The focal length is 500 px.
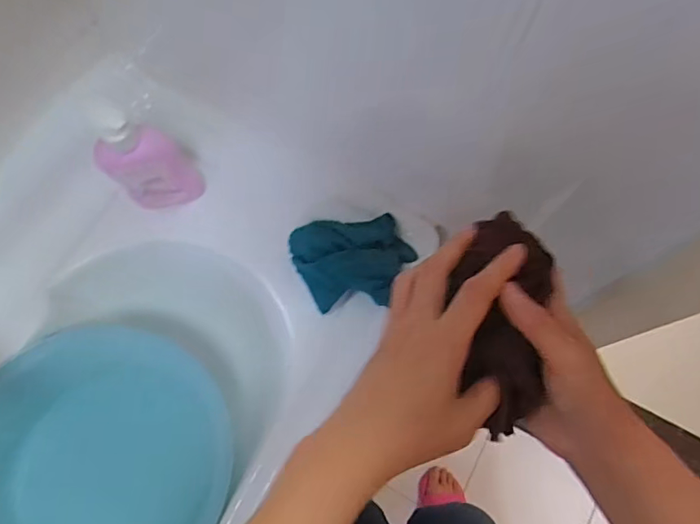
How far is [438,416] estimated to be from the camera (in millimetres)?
283

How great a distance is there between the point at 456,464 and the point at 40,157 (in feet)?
3.619

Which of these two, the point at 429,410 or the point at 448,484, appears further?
the point at 448,484

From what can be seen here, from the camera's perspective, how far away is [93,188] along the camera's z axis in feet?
2.008

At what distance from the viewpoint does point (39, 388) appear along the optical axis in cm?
54.8

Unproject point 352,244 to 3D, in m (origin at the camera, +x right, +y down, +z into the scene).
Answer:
(0.003, -0.019, 0.551)

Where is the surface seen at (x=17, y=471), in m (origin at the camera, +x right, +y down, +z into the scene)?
(-0.350, 0.221, 0.532)

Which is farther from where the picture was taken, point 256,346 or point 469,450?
point 469,450

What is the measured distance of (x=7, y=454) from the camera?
1.731 ft

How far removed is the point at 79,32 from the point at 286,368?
0.449 metres

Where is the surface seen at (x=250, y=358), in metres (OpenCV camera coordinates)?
(-0.123, 0.120, 0.627)

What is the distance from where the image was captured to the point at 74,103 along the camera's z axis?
586mm

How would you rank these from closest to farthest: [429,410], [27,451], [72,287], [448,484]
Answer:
[429,410] → [27,451] → [72,287] → [448,484]

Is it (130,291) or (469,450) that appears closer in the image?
(130,291)

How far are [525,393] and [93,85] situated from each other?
573 mm

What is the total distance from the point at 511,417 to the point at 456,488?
101.3 cm

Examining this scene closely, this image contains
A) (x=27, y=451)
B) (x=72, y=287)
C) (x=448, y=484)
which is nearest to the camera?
(x=27, y=451)

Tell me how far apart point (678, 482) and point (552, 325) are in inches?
4.53

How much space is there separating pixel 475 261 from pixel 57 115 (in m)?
0.517

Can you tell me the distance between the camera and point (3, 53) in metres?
0.521

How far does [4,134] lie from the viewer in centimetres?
54.8

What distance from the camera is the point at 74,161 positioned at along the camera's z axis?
0.600m

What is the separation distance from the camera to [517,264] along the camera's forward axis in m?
0.312
